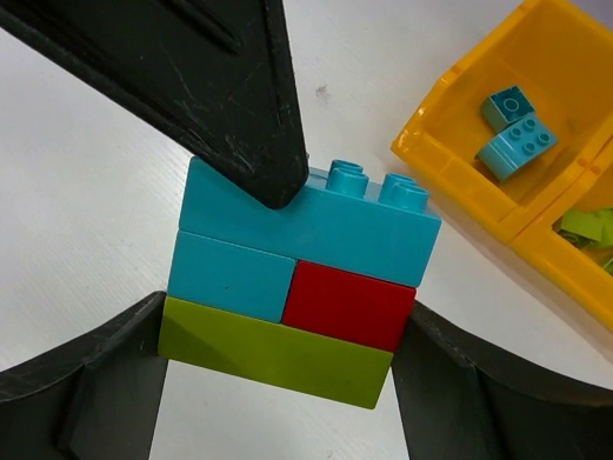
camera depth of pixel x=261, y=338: 125 millimetres
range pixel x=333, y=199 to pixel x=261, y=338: 42 millimetres
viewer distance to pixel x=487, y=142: 386 millimetres
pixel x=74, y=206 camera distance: 372 millimetres
